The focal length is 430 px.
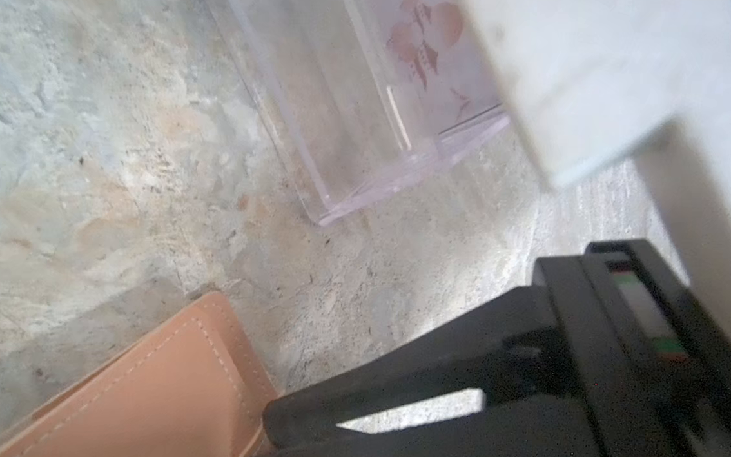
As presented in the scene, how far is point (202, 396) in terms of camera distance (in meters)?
0.11

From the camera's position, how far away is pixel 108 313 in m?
0.10

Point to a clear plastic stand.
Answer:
[327, 89]

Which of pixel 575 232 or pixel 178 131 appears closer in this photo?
pixel 178 131

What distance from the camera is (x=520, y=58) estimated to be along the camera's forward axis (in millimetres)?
52

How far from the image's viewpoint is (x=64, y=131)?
0.323ft

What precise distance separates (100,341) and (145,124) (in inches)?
2.19

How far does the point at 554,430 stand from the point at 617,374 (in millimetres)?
14

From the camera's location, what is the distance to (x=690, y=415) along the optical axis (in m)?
0.08

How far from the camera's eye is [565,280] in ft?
0.36

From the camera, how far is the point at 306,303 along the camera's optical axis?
144mm

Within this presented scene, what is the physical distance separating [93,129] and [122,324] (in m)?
0.05

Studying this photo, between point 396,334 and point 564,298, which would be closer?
point 564,298

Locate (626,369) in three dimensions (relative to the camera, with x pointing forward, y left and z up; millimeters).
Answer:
(83, -46, -24)

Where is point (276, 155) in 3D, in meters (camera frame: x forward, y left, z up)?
(0.143, 0.030, 0.022)

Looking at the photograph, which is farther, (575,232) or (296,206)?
(575,232)

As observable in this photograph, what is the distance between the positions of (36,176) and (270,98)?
0.239ft

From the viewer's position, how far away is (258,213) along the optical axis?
0.442 feet
